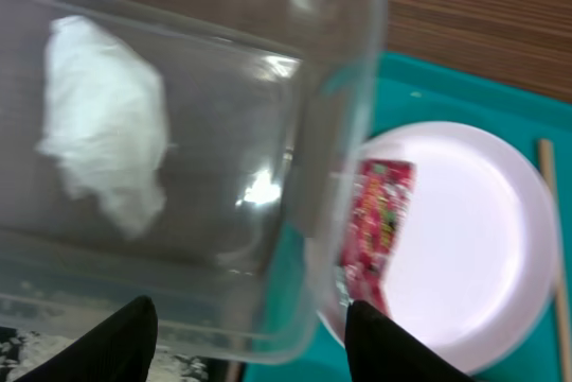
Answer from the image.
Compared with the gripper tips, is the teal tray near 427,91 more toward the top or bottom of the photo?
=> The teal tray near 427,91 is nearer the top of the photo than the gripper tips.
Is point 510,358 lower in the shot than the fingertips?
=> Yes.
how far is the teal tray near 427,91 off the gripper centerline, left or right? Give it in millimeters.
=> Around 129 millimeters right.
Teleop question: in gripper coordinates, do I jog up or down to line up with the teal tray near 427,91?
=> Move the gripper up.
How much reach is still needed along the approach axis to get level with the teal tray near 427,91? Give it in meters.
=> 0.190 meters.
